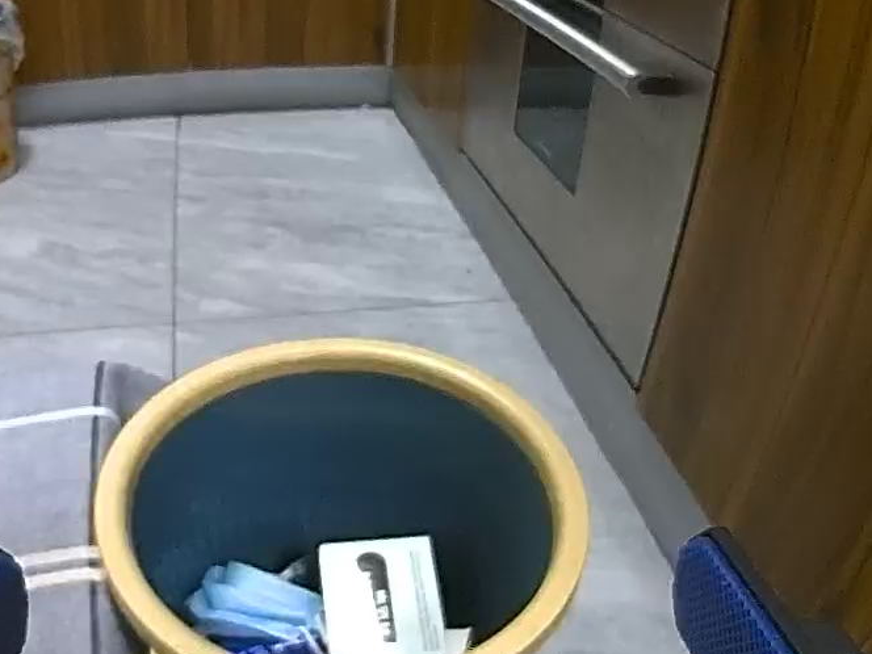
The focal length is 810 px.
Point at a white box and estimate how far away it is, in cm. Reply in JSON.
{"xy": [385, 617], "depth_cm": 46.4}
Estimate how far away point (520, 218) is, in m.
0.996
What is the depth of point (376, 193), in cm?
132.5
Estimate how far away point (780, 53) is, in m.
0.478
